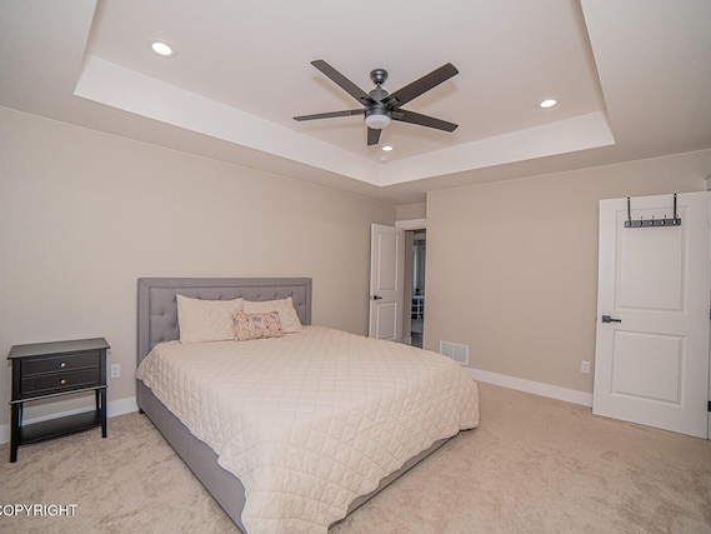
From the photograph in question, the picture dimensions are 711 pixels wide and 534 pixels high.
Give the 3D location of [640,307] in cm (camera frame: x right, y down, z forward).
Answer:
(258, 36, 335)

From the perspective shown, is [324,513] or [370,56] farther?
[370,56]

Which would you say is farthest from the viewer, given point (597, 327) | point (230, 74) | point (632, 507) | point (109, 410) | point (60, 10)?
point (597, 327)

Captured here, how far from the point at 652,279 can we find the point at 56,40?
4.63 m

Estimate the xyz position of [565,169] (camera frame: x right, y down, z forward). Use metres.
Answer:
(2.20, -1.02, 3.84)

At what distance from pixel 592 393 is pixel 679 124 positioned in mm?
2485

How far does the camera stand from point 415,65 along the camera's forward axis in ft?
7.86

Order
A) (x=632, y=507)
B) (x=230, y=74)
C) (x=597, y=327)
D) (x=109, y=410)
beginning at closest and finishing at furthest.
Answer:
1. (x=632, y=507)
2. (x=230, y=74)
3. (x=109, y=410)
4. (x=597, y=327)

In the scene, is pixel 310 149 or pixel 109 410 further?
pixel 310 149

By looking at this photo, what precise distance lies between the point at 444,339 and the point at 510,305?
97 cm

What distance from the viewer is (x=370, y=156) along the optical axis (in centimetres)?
440

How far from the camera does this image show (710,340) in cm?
308

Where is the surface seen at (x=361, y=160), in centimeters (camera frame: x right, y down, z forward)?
(7, -131, 442)

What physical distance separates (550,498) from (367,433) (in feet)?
3.94

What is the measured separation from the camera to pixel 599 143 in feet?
10.2

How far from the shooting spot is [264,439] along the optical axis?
5.28ft

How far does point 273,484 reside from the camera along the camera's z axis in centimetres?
153

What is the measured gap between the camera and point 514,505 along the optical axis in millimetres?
2089

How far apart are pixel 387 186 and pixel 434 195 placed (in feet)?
2.26

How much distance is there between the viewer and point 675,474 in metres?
2.49

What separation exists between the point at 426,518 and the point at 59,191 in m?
3.41

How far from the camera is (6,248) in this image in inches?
98.8

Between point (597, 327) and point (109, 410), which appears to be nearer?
point (109, 410)
